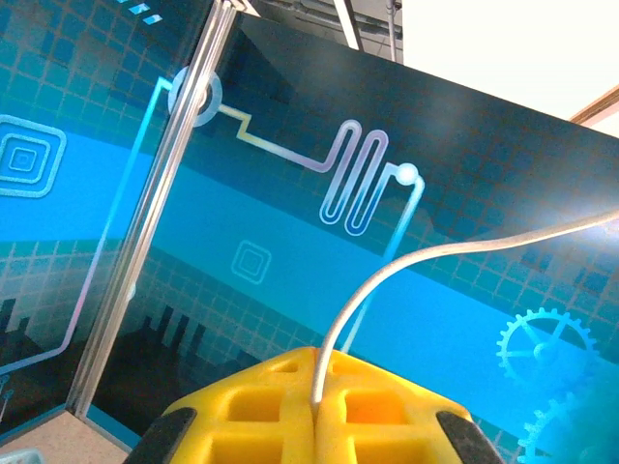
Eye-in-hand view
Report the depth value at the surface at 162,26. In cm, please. Around 66.4 cm.
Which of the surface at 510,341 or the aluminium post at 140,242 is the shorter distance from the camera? The surface at 510,341.
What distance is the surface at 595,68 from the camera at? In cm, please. Around 229.8 cm.
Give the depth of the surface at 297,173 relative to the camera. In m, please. Around 0.737 m.
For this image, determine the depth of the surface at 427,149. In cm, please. Around 67.3 cm.
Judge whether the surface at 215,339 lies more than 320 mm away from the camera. Yes.
